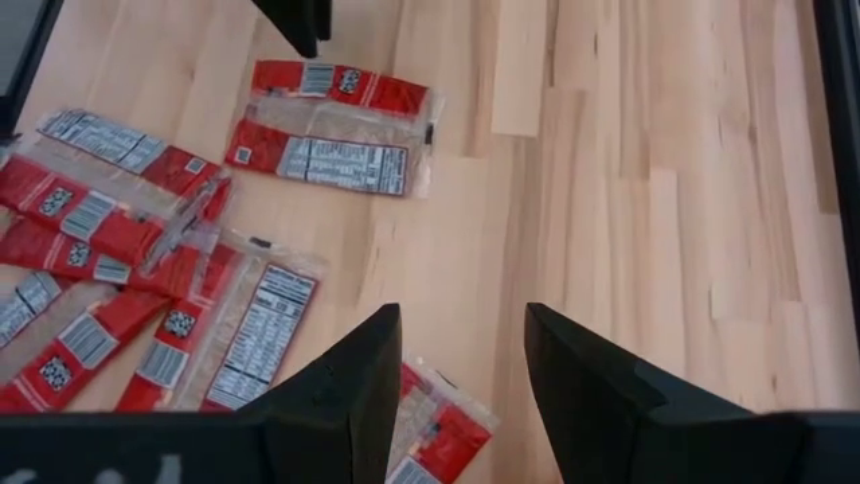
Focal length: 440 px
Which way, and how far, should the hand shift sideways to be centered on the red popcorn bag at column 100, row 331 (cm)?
Lining my fingers up with the red popcorn bag at column 100, row 331 takes a sideways move of 25.8 centimeters left.
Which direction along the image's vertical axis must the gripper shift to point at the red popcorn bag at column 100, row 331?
To face the red popcorn bag at column 100, row 331 head-on, the arm should shift in its camera frame down.
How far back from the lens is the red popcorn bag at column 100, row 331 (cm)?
The picture puts the red popcorn bag at column 100, row 331 at a depth of 32.8 centimeters.
